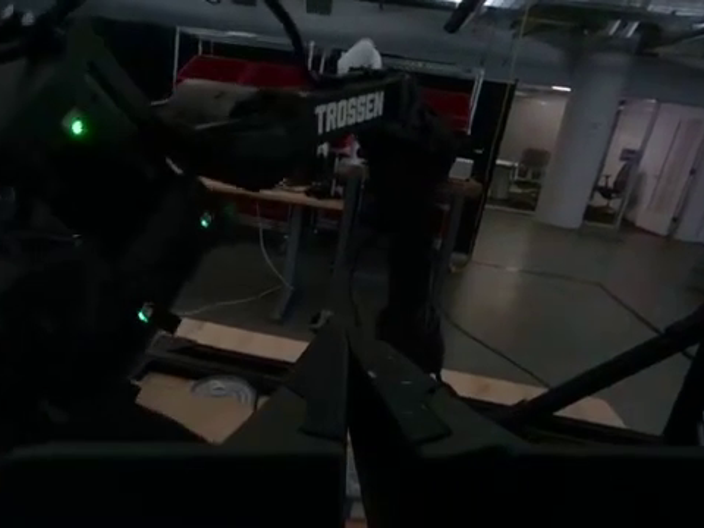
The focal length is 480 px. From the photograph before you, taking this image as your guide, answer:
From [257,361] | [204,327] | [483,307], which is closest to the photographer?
[257,361]

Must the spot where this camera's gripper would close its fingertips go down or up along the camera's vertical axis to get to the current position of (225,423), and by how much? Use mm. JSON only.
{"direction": "down", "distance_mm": 107}

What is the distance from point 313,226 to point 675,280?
4118mm

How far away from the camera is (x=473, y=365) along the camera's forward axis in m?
2.76

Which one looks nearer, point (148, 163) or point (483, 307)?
point (148, 163)

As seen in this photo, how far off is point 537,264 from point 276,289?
2963 mm

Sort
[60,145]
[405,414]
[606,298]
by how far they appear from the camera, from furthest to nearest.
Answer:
[606,298] → [60,145] → [405,414]

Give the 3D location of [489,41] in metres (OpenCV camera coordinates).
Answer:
(1.451, -2.372, 5.208)

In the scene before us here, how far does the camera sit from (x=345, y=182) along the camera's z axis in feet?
9.20

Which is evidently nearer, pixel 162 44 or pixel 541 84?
pixel 162 44

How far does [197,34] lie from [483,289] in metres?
3.57

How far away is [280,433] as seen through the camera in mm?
59

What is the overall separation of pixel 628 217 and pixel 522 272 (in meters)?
2.04

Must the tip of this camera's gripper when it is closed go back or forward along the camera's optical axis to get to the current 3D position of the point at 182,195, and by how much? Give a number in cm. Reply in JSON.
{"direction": "forward", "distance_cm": 12.4}

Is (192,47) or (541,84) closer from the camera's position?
(192,47)

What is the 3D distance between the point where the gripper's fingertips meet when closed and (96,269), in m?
0.15

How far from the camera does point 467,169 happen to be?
2.53m

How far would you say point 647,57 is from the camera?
533.9 cm

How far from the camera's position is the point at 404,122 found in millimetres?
413

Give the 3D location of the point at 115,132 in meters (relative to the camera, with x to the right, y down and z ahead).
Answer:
(-0.103, -0.057, 0.197)

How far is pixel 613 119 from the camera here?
5.47m

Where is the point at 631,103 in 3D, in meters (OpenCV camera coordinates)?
(3.051, -1.763, 5.476)

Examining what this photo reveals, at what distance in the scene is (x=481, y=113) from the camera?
429.2 cm

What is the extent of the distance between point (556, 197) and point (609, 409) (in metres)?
5.37

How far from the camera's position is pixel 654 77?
17.689ft

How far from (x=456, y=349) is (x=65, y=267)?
9.508ft

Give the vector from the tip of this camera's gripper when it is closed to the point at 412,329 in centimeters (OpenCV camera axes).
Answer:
(7.4, 6.1, 48.8)
